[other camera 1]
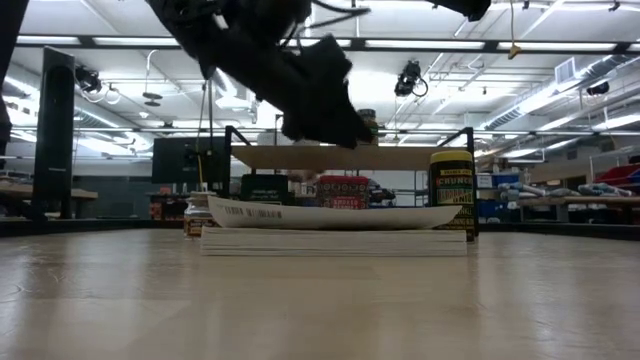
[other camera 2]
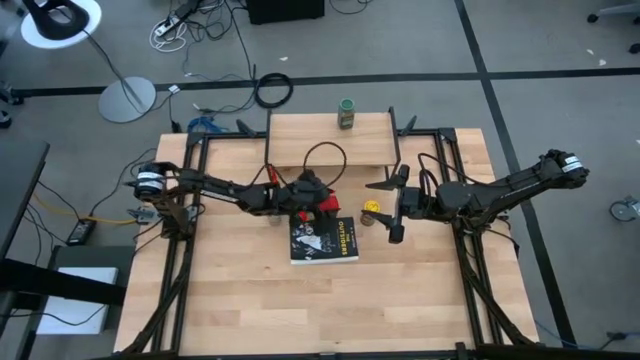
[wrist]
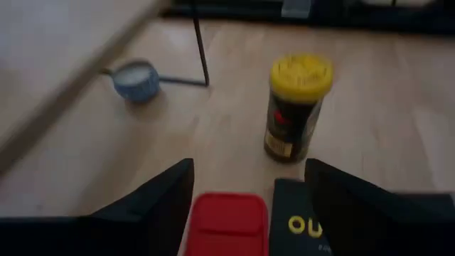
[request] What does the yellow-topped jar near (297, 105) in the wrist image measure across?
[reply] 43 mm.
